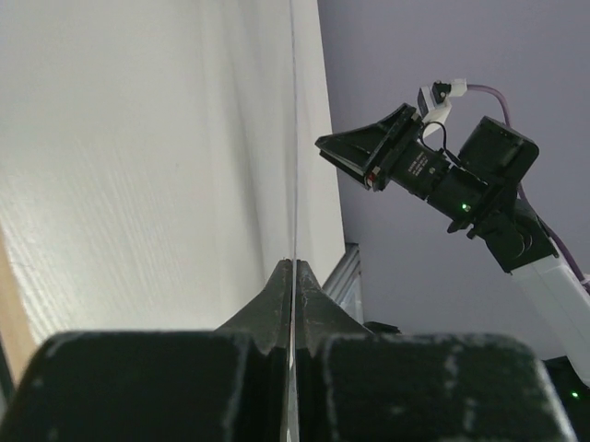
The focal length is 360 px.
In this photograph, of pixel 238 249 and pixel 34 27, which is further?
pixel 238 249

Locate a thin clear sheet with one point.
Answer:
(293, 138)

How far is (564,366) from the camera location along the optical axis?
1.514 ft

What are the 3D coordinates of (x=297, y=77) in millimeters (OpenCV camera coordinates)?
(-1, -225, 552)

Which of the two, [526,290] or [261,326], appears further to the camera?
[526,290]

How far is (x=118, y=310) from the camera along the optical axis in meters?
0.29

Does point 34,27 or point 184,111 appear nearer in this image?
point 34,27

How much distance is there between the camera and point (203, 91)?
0.37 metres

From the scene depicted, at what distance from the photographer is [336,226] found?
0.74 m

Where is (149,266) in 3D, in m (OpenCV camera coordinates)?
(-0.133, 0.038, 0.322)

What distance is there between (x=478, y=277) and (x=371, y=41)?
54.4cm

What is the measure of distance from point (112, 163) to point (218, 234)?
14.9 centimetres

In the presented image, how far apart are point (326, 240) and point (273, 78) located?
0.32m

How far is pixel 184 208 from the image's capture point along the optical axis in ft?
1.17

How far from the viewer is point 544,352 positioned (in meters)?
0.80

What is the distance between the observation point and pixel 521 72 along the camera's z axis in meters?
0.61

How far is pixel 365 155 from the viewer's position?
45.2 cm

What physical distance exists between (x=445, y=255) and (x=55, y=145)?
2.477 ft
